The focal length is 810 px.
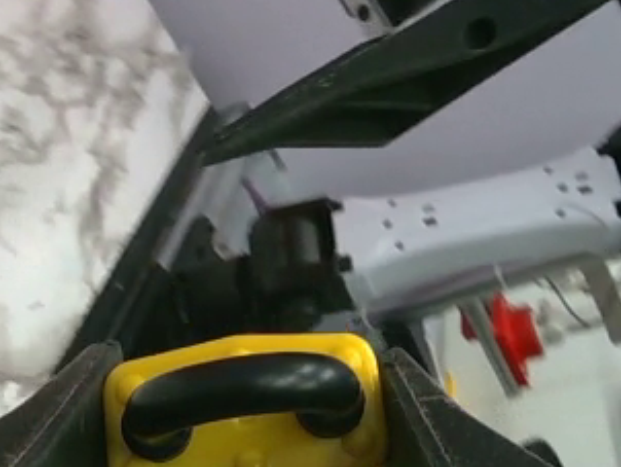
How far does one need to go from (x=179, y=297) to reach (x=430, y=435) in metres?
0.544

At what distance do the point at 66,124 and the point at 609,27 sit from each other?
1.646 ft

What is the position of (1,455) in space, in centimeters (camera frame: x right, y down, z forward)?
(-3.6, 2.6, 9.0)

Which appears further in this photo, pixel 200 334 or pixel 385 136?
pixel 200 334

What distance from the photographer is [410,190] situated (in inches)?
35.65

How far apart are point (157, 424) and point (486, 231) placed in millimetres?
442

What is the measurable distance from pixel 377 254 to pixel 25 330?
233 mm

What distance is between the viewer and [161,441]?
0.122 metres

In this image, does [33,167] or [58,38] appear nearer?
[33,167]

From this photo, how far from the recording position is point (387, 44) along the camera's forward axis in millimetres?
219

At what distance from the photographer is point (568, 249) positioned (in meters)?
0.536

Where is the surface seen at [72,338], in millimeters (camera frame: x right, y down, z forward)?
(-155, 68, 517)

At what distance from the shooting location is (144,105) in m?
0.697

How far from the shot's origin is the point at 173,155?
2.350ft

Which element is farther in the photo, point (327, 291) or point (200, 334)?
point (200, 334)

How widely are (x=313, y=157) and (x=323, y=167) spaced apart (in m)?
0.017

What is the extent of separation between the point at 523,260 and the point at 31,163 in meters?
0.337

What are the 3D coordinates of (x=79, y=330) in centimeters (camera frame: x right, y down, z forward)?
(-15.3, 6.4, 52.5)

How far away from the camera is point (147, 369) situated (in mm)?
126

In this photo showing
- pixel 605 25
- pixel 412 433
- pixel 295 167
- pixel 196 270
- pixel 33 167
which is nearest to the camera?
pixel 412 433

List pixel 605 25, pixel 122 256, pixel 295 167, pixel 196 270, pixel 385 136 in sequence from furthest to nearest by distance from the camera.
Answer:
pixel 295 167 → pixel 605 25 → pixel 196 270 → pixel 122 256 → pixel 385 136

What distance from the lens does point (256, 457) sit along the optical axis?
0.125m

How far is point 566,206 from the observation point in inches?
20.74
